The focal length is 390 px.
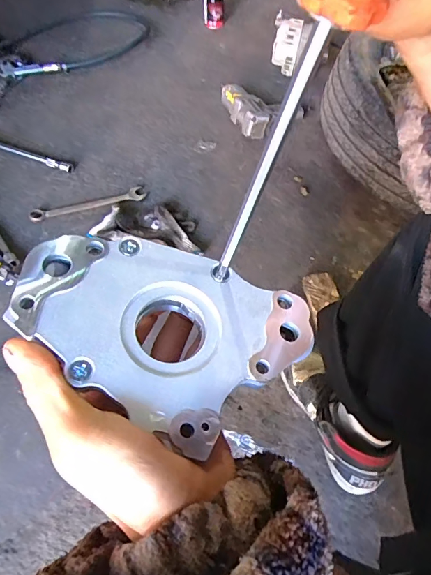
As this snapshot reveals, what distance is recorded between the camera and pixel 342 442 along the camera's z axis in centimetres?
57.1

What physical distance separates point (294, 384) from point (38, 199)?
671 mm

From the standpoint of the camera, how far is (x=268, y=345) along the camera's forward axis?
0.216 m

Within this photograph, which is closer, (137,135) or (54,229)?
(54,229)

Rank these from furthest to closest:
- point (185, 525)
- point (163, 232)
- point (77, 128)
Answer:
point (77, 128) → point (163, 232) → point (185, 525)

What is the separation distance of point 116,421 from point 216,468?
0.177 ft

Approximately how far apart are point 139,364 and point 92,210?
2.414ft

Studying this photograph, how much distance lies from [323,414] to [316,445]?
0.412 ft

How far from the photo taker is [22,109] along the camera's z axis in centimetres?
106.2

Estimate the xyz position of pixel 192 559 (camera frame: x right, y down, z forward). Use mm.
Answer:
(-9, 106, 153)

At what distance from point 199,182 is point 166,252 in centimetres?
76.1

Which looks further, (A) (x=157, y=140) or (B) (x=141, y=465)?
(A) (x=157, y=140)

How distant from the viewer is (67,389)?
0.184 metres

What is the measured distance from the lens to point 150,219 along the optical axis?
0.856m

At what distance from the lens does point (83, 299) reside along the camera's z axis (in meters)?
0.205

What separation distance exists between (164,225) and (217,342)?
647mm

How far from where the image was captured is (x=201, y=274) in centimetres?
22.8

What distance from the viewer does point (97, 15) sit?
52.61 inches

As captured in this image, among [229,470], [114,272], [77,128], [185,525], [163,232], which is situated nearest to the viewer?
[185,525]

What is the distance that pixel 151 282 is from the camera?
8.65 inches

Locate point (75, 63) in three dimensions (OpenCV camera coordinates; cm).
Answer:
(-41.9, -66.9, 117.8)

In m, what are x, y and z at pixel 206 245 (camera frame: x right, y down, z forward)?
(-0.020, -0.088, 0.835)

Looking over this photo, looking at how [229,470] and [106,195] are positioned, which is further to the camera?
[106,195]
